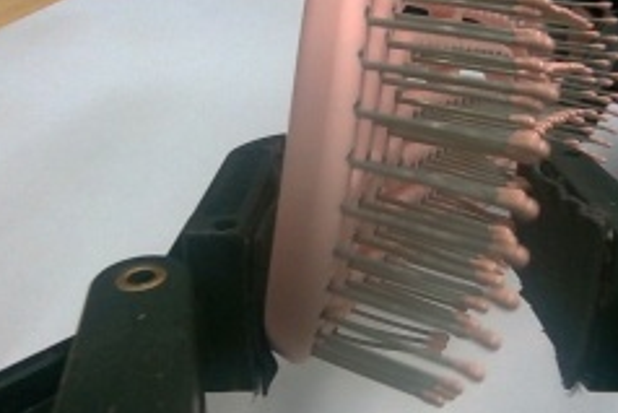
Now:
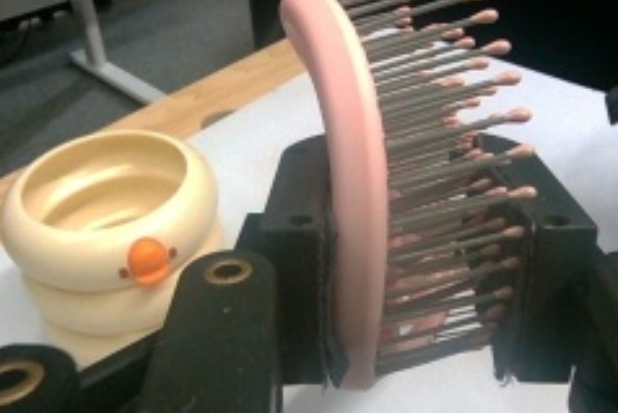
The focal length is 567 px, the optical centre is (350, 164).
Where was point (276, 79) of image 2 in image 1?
[1, 20]
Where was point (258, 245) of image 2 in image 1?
on the gripper
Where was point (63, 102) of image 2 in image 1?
out of view
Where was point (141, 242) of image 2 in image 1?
out of view
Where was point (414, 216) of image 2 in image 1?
moved
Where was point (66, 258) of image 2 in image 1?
out of view
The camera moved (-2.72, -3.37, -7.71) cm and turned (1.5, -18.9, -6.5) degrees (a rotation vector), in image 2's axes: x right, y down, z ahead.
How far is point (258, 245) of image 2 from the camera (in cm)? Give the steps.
Match in image 1: it moves with the camera, so can't triangulate
Depth by eye ≈ 7.9 cm
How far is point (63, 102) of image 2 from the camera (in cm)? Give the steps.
Match in image 1: out of view, so can't triangulate
Depth by eye ≈ 170.5 cm
